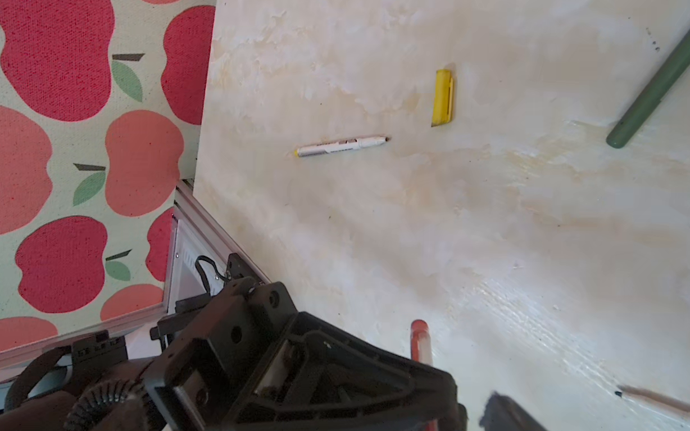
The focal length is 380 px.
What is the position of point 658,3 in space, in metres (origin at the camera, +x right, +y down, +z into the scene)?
(0.176, -0.112, 0.227)

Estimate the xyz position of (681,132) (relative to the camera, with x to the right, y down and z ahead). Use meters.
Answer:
(0.186, -0.044, 0.227)

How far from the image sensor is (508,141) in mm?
287

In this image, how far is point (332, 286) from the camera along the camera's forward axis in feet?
1.404

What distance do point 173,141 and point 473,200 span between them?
0.541 meters

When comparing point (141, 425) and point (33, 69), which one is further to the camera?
point (33, 69)

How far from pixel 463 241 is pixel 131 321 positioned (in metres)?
0.709

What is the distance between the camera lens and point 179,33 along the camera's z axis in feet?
1.871

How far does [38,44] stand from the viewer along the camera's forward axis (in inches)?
17.85

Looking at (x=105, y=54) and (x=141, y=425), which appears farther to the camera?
(x=105, y=54)

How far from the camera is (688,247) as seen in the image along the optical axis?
231 mm

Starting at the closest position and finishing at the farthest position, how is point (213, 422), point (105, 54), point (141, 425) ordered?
point (141, 425) → point (213, 422) → point (105, 54)

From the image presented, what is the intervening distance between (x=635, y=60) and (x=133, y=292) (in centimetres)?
81.8

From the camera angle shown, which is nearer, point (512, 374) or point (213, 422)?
point (213, 422)

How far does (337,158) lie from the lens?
401 mm

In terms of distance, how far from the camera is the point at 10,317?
23.03 inches

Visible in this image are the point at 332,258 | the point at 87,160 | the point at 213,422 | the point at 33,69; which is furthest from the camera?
the point at 87,160

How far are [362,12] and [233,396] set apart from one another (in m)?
0.335

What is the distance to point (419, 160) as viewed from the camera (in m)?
0.338

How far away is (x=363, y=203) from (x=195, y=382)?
265 mm

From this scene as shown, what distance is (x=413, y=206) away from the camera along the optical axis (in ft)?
1.134

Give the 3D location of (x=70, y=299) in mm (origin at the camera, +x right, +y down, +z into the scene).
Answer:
(-503, 143, 649)

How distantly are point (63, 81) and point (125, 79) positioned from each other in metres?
0.081
